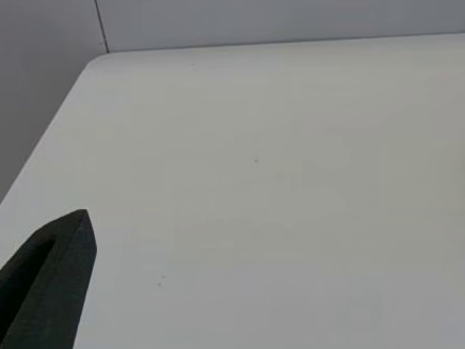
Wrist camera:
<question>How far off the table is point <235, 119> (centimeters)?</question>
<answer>Approximately 0.0 cm</answer>
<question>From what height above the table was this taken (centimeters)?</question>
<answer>Approximately 29.4 cm</answer>
